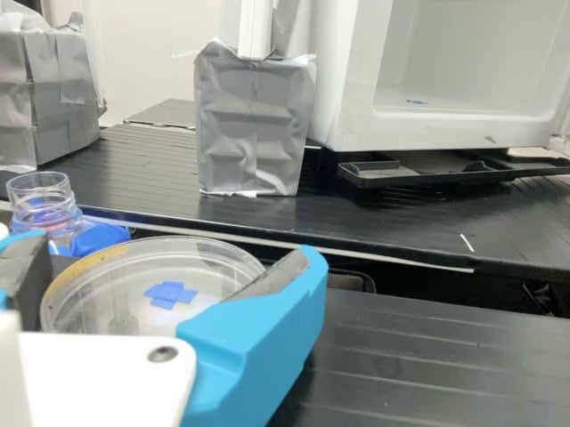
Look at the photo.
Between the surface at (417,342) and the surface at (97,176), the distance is 0.312 meters.
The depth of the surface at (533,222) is 0.339 meters.
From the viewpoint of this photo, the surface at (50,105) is 0.370 meters away.
